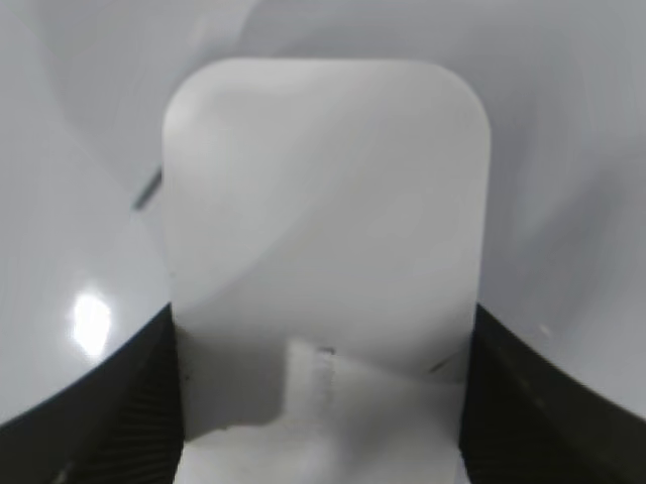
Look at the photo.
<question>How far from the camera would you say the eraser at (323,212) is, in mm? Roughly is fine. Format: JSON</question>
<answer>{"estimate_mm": 92}</answer>
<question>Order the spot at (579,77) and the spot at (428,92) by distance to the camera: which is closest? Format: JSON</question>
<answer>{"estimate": "spot at (428,92)"}</answer>
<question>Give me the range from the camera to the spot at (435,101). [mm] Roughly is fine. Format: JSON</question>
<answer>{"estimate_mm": 88}</answer>
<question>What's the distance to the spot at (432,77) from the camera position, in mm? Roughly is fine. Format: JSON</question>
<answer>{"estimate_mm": 88}</answer>
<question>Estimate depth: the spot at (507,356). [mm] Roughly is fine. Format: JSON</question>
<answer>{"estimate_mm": 87}</answer>
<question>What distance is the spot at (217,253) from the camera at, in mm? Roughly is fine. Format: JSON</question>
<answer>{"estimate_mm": 95}</answer>
